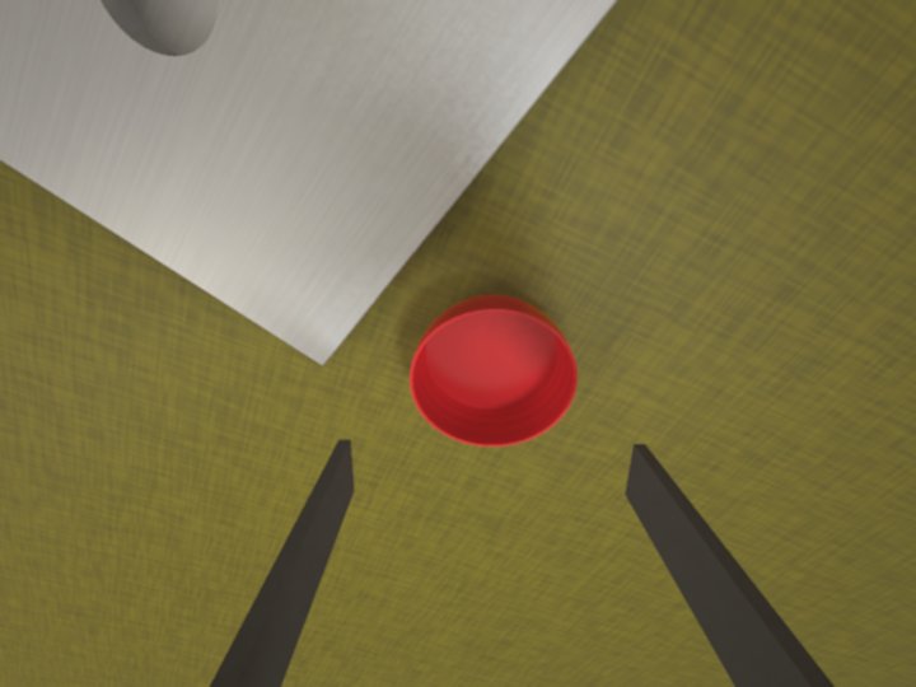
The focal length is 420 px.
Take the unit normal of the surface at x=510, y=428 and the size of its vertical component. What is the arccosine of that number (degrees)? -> 83
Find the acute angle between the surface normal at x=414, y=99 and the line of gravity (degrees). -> 0
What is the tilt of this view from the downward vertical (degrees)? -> 30
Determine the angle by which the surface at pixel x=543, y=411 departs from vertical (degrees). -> 8
